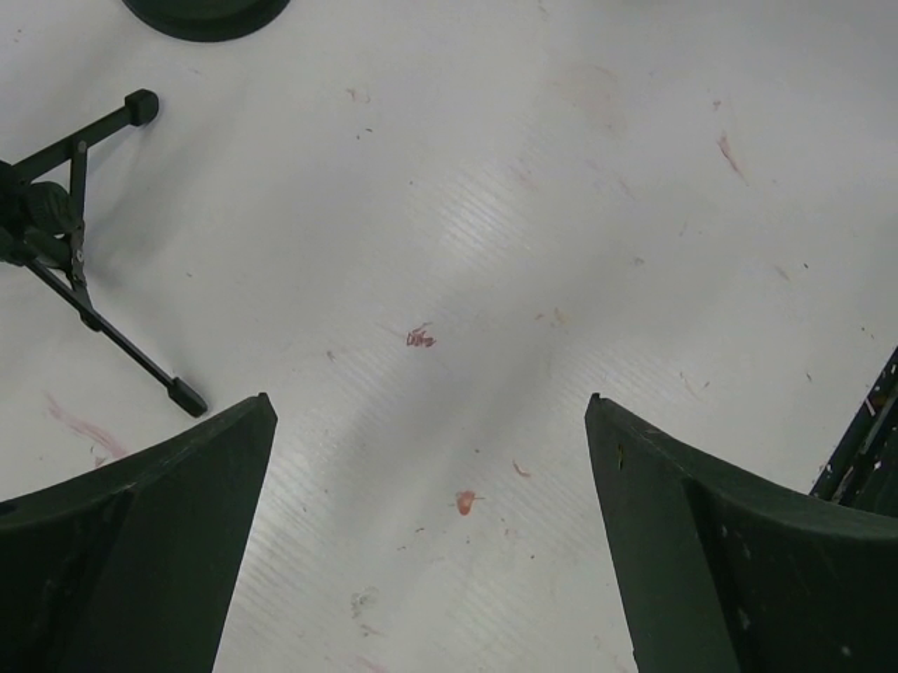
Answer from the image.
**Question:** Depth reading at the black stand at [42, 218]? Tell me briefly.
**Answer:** About 0.22 m from the camera.

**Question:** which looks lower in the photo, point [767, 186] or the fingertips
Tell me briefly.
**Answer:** In the photo, the fingertips appear lower than point [767, 186].

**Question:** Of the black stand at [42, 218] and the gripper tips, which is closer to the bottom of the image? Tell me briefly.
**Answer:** The gripper tips are closer to the bottom edge than the black stand at [42, 218].

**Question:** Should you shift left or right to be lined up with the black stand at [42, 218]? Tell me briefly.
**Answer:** Left, that's it.

